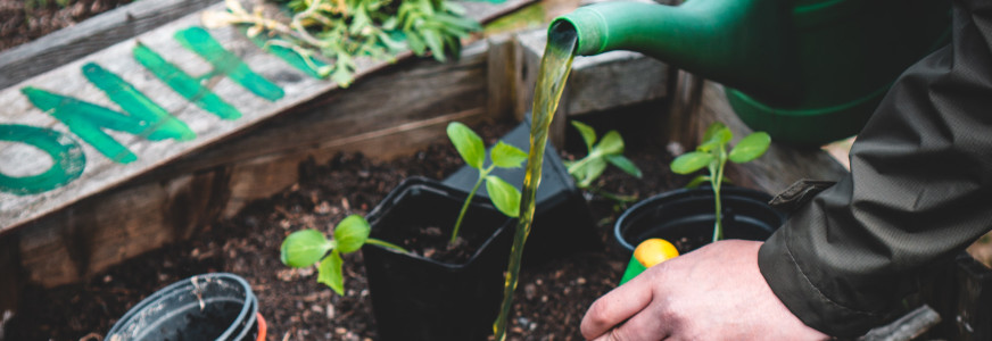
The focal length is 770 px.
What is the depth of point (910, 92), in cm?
39.6
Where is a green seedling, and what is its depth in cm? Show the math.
Pixel: (329, 249)
Opposite edges: (280, 259), (402, 248)
Size in pixels = √((402 − 280)² + (259 − 248)²) = 122 px
Actual size ≈ 8.2 cm
Depth = focal length × actual size / size in pixels = 770 × 8.2 / 122 = 51.8 cm
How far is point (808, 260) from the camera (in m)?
0.41
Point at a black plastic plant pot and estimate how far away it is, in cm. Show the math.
Pixel: (697, 217)
Opposite edges: (613, 226), (782, 213)
Size in pixels = √((782 − 613)² + (226 − 213)²) = 169 px
Actual size ≈ 12.8 cm
Depth = focal length × actual size / size in pixels = 770 × 12.8 / 169 = 58.3 cm
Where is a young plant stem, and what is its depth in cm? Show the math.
Pixel: (717, 192)
Opposite edges: (717, 240), (720, 146)
Size in pixels = √((720 − 717)² + (240 − 146)²) = 94 px
Actual size ≈ 6.9 cm
Depth = focal length × actual size / size in pixels = 770 × 6.9 / 94 = 56.5 cm
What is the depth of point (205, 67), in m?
0.69
